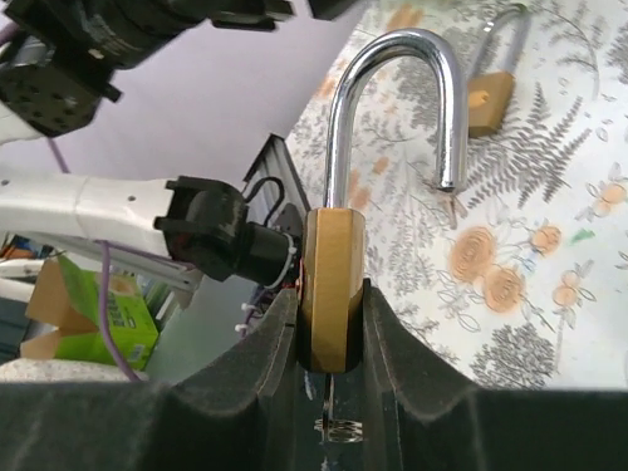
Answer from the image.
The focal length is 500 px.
The point at <123, 214> vs the point at <96, 423>: is the first one farther from the camera? Write 1 for yes and 0 for no.
Answer: 1
The point at <315, 129> vs the point at <518, 163>: is the first one farther from the camera? Write 1 for yes and 0 for no.
Answer: 1
The point at <25, 106> vs the point at <230, 165>: is the first one farther from the camera? Write 1 for yes and 0 for no.
Answer: 0
What's the distance from my viewpoint to the point at <452, 106>? Give it in cm. Leave out the unit.
Answer: 12.3
